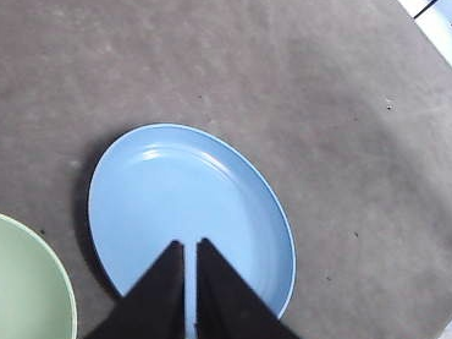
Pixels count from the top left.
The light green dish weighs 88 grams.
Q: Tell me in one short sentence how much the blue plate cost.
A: I can't tell the blue plate's price from a photo.
Q: What distance is the plate at pixel x=191, y=202 from the robot's fingertips?
A: 15.1 inches
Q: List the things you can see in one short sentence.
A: There is a blue plate, part of a light green dish, and a dark gripper over a grey-brown surface.
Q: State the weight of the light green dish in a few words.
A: 88 grams
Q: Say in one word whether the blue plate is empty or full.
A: Empty
